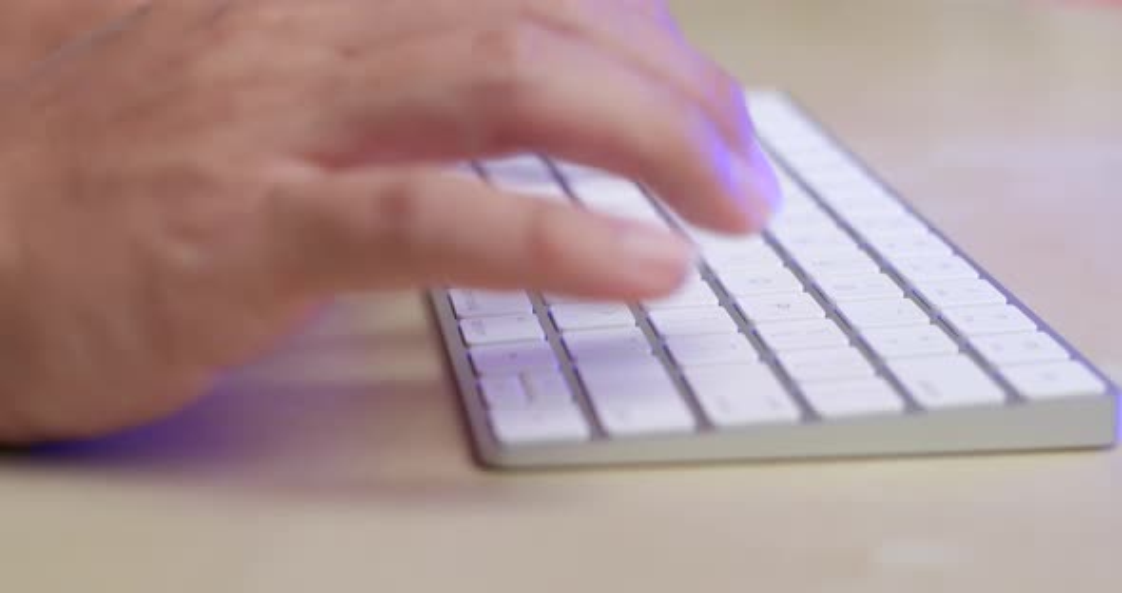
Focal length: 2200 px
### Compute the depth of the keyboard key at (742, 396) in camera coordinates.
The keyboard key at (742, 396) sits about 37.3cm away.

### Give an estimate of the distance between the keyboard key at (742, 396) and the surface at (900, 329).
Around 4.0cm, point to point.

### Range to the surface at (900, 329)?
39.6cm from the camera.

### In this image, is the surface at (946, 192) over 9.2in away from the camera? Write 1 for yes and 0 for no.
1

